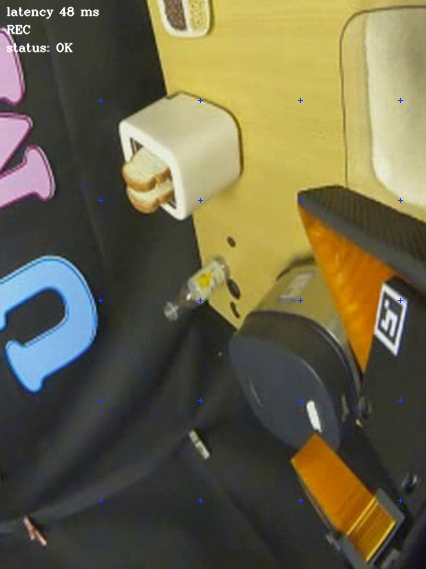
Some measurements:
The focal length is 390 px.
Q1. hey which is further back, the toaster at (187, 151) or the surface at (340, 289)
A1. toaster at (187, 151)

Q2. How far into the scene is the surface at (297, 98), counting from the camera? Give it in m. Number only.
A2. 0.435

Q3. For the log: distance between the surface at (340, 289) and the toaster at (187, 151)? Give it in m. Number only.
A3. 0.449

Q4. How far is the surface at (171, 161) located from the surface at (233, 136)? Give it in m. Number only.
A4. 0.125

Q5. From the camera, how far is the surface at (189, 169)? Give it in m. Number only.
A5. 0.537

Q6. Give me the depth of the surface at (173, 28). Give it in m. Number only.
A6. 0.523

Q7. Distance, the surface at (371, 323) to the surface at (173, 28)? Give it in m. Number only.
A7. 0.607

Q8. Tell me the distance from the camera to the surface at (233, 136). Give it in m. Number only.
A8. 0.565

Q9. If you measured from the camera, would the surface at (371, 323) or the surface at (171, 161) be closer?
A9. surface at (371, 323)

